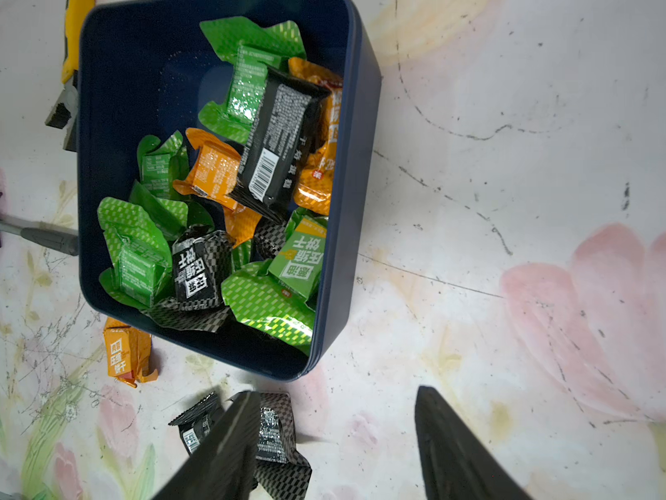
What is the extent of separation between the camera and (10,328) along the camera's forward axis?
349 mm

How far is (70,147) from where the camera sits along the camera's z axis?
259mm

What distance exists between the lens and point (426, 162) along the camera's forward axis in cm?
17.2

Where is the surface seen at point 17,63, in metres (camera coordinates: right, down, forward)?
(-0.334, -0.183, 0.293)

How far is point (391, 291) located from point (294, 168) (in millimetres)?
96

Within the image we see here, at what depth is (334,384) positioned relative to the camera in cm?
20.8

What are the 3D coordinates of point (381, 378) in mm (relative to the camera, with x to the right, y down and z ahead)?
(34, 83, 196)

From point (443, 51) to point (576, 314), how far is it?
0.158 m

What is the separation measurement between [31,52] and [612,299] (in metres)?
0.522

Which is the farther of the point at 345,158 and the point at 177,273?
the point at 177,273

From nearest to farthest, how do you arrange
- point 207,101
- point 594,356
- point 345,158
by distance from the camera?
1. point 345,158
2. point 594,356
3. point 207,101

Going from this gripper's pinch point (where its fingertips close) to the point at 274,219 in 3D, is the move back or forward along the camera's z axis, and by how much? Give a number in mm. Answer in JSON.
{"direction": "forward", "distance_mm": 76}

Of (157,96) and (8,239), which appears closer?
(157,96)

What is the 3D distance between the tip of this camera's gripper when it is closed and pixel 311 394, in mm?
132

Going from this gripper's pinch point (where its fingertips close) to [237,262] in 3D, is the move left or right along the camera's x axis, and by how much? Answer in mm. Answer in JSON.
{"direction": "left", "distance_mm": 69}

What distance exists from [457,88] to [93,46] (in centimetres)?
23.2

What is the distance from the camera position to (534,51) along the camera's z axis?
14.8 cm

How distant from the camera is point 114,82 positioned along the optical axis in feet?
0.645

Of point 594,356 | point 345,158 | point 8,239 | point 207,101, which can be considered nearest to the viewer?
point 345,158

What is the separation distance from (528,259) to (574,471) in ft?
0.386

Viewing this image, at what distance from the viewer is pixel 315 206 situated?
0.178 m

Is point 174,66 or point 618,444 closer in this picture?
point 618,444

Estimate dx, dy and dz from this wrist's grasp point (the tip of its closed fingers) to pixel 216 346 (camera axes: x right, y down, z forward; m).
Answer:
(-0.072, 0.006, 0.077)

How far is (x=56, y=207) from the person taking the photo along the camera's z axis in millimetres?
296

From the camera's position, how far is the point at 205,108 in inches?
7.53

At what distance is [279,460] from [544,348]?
19.3 cm

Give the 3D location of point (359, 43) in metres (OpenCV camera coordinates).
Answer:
(0.012, -0.088, 0.126)
